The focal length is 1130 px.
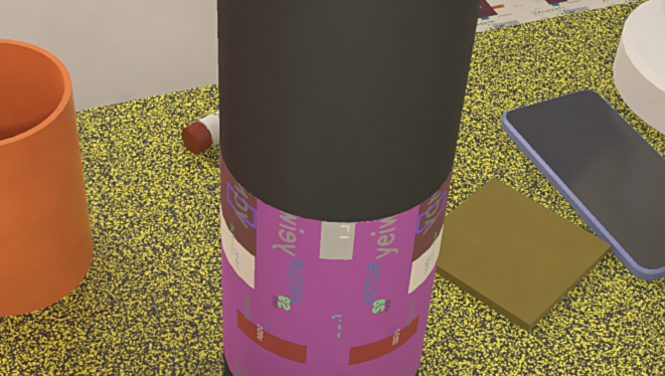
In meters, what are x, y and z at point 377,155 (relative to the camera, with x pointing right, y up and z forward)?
(0.015, 0.011, 0.373)

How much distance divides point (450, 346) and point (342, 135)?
21.8 centimetres

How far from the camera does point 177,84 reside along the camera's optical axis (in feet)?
7.098

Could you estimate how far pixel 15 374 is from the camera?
0.528 meters

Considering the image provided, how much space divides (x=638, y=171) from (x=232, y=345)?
28.7cm

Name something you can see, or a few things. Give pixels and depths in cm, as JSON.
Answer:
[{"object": "tile", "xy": [514, 252], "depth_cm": 59.6}, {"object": "phone", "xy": [620, 185], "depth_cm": 63.6}]

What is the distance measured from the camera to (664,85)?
66.6 cm

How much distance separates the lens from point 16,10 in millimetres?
1928

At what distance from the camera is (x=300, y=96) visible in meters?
0.358

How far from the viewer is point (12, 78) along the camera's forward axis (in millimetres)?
552

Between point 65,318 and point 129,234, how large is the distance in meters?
0.063

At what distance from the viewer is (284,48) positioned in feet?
1.143

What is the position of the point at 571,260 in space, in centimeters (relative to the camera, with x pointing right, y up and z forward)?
(12.5, -3.8, 59.4)

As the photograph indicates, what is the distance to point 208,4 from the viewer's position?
2.070 metres

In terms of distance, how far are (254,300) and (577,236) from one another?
237 mm
